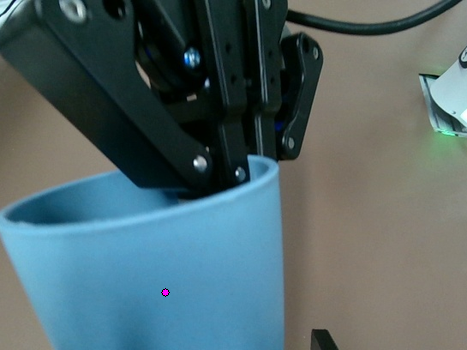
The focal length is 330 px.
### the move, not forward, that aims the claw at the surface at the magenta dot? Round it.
0 inches left, 2 inches up

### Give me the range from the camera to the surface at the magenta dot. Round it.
roughly 4 inches

